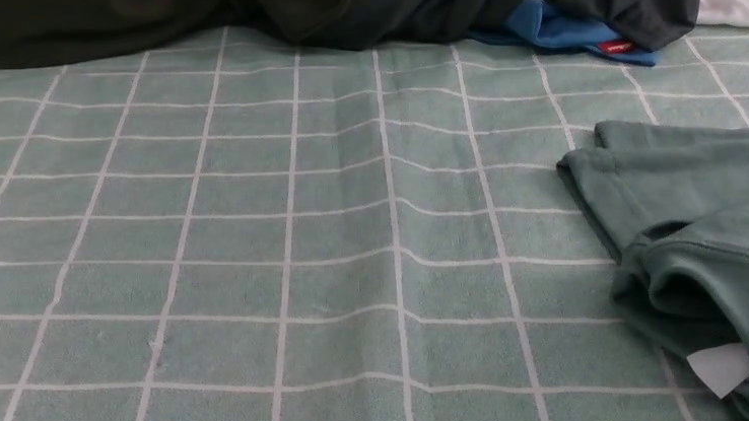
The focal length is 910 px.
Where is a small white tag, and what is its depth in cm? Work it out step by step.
Location: (722, 363)
Edge pixels: (700, 380), (745, 350)
Span in the image = √((745 - 700)² + (380 - 350)²) = 54 px
True span ≈ 1.7 cm
Distance = focal length · true span / span in the image = 910 · 1.7 / 54 = 28.6 cm
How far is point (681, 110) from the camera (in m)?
0.489
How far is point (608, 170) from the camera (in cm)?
42.5
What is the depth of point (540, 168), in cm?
44.5
